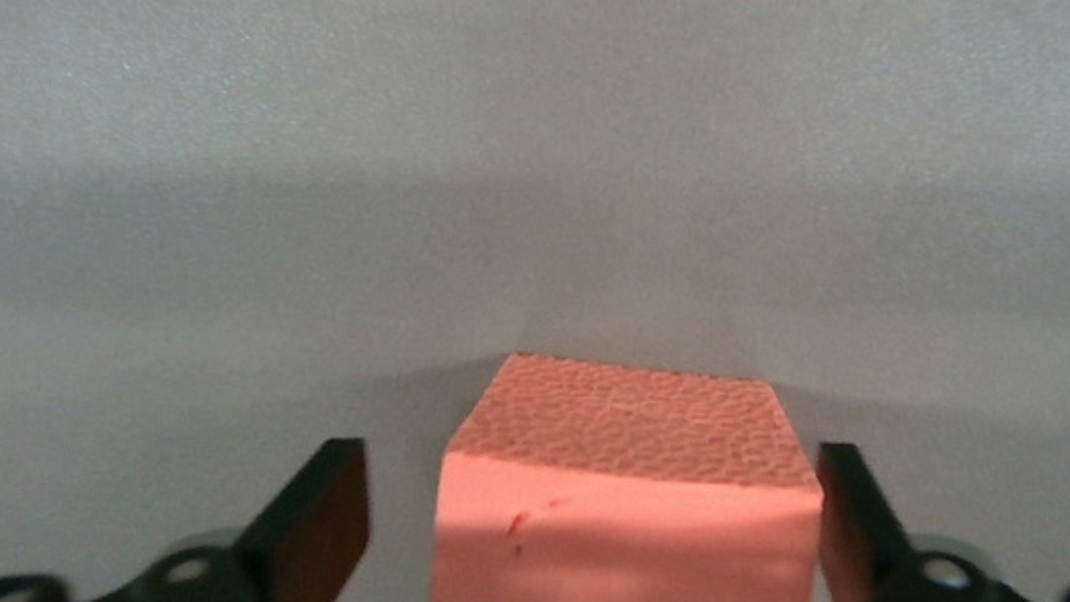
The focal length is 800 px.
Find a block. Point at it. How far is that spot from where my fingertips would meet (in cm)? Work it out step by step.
Where the fingertips would meet: pixel (591, 490), depth ≈ 16.4 cm
Block: pixel (627, 524), depth ≈ 11.7 cm
Forward = object depth - fingertip depth = 11.7 - 16.4 = -4.7 cm
Right of the fingertips ≈ 0.8 cm
Down from the fingertips ≈ -1.3 cm
Straight-line distance = √(forward² + right² + down²) = √((-4.7)² + 0.8² + (-1.3)²) = 4.9 cm
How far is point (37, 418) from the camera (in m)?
0.18
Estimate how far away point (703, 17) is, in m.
0.17
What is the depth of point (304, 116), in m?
0.17
